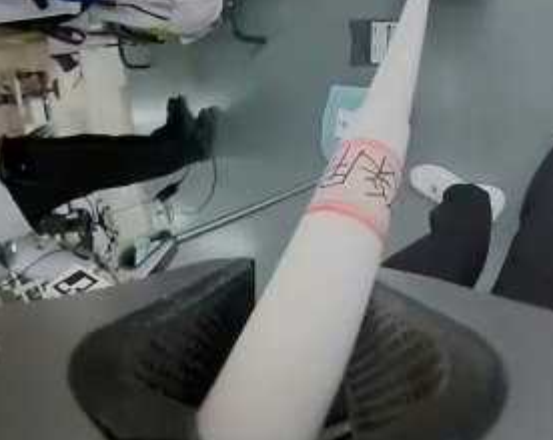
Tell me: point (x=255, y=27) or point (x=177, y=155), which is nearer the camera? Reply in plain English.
For point (x=255, y=27) versus point (x=177, y=155), closer to the camera is point (x=255, y=27).
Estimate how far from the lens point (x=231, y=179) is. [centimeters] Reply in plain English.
Point (x=231, y=179) is at a depth of 146.6 cm.
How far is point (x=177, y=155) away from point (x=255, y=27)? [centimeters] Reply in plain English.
The distance from point (x=177, y=155) to point (x=255, y=27) is 71.4 cm.
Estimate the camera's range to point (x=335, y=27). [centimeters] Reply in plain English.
Judging by eye, point (x=335, y=27) is 81.4 cm from the camera.
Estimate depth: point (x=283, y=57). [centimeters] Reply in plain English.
Judging by eye, point (x=283, y=57) is 99.0 cm from the camera.
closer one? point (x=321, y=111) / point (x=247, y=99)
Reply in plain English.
Of the two, point (x=321, y=111) and point (x=247, y=99), the one nearest the camera is point (x=321, y=111).
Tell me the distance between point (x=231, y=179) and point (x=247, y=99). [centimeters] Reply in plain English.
The real-world distance between point (x=231, y=179) and point (x=247, y=99) is approximately 42.2 cm.
